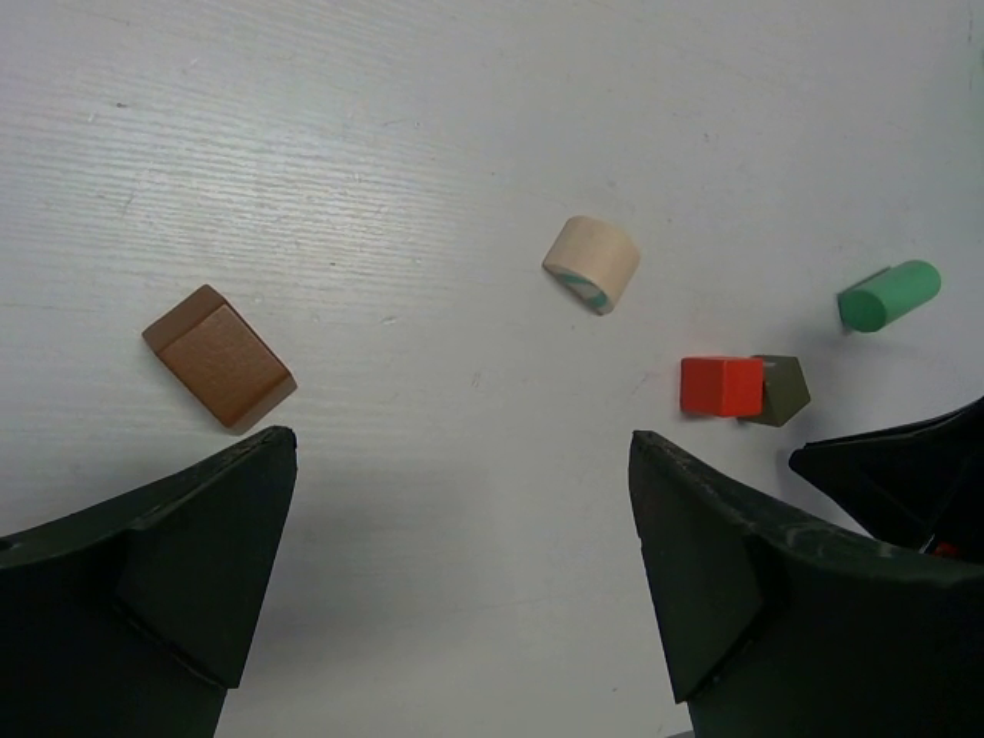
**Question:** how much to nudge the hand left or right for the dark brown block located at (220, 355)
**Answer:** left by 3.4 inches

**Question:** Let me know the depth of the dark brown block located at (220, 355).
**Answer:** 8.3 inches

